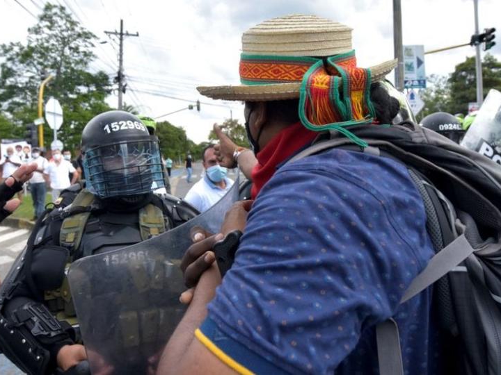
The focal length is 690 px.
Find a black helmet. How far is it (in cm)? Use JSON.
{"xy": [120, 155], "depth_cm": 205.7}
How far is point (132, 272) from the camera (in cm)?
136.2
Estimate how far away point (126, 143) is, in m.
2.056
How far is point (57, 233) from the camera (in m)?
1.952
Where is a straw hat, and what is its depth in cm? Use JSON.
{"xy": [286, 57], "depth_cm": 122.7}
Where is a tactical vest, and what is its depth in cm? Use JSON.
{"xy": [77, 251], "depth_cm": 193.2}
